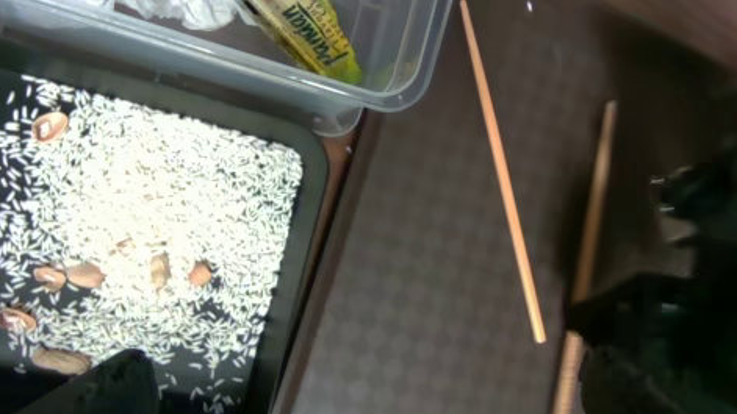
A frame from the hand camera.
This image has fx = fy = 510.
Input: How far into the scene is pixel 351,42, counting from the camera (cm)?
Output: 31.4 cm
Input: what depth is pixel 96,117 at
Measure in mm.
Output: 281 mm
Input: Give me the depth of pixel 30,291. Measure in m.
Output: 0.274 m
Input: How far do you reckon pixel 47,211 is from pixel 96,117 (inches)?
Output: 2.3 in
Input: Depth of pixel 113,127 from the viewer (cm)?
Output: 28.3 cm
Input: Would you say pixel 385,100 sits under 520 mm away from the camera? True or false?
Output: True
